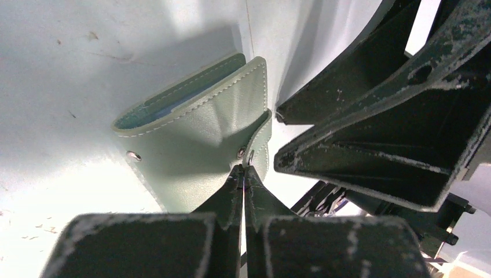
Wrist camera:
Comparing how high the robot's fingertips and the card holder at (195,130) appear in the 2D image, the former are lower.
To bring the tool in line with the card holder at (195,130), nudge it left.
